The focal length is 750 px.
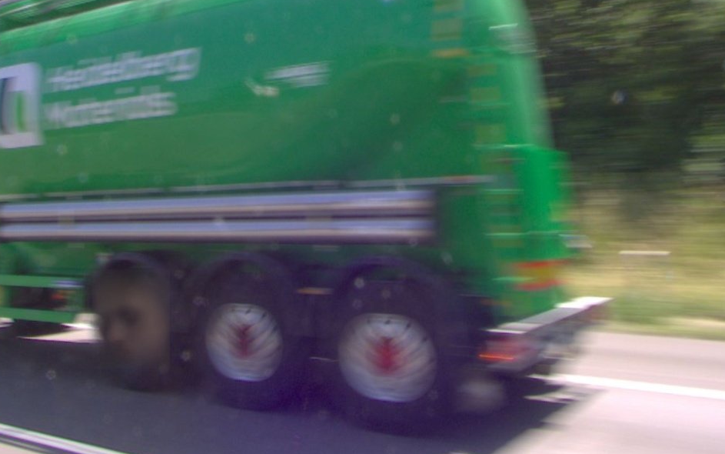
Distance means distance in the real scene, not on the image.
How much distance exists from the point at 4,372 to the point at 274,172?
3667 millimetres

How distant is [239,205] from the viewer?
19.9 ft

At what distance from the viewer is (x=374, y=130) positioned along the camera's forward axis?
5478 millimetres

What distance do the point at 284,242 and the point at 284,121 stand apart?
0.90 m

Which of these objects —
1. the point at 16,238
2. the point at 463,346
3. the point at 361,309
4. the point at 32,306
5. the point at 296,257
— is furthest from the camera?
the point at 16,238

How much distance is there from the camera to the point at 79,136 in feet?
23.2

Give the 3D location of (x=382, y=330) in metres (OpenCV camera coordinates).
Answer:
(0.14, 0.70, 5.35)

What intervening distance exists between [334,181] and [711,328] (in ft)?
21.0

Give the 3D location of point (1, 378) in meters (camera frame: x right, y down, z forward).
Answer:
(-3.48, 1.40, 7.16)

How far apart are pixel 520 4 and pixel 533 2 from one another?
108 millimetres

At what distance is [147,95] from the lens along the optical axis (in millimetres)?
6569

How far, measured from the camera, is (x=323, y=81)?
5557 millimetres

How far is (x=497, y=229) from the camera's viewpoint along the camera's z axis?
4.93m

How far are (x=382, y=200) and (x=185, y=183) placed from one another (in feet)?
7.04

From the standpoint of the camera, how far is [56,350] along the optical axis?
8734 millimetres

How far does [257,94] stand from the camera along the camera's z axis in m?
5.90

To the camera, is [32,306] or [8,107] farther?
[32,306]

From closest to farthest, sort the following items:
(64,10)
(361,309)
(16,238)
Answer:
(361,309)
(64,10)
(16,238)

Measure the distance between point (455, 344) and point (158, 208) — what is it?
2.92 m

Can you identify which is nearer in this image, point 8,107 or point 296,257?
point 296,257

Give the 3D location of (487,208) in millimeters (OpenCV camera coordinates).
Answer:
(841, -118, 5120)

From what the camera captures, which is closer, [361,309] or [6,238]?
[361,309]

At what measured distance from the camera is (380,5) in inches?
212
